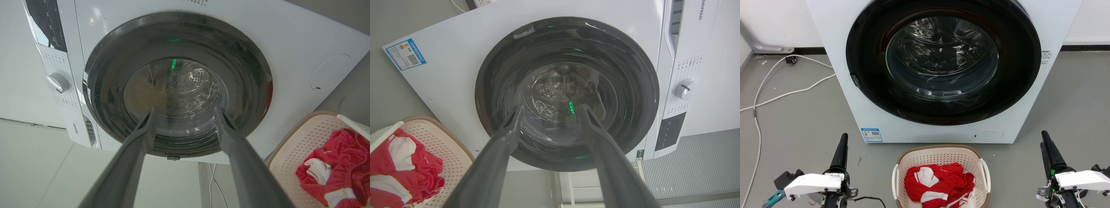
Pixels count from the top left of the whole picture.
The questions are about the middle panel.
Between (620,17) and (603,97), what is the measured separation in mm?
210

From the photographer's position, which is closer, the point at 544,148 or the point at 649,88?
the point at 649,88

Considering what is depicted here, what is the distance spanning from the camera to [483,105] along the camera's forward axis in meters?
0.414

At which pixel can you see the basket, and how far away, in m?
[439,138], 0.426 m

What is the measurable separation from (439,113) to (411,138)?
0.114m

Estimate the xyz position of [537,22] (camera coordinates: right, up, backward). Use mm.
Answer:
(-34, 162, -290)

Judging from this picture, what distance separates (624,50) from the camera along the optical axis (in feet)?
1.025

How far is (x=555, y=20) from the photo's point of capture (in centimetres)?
28.8

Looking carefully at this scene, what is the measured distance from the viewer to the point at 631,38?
0.301 m

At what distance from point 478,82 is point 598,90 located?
1.108 ft

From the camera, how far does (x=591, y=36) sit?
0.985 feet

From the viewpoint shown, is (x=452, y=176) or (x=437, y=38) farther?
(x=452, y=176)

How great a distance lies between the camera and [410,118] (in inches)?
12.65

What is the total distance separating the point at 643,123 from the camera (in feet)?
1.330

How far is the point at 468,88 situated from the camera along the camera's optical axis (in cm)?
42.4

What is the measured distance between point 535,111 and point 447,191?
39.9 cm

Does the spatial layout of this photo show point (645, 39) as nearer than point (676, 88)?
Yes

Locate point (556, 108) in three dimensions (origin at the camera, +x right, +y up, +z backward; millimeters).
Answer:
(8, -32, -497)
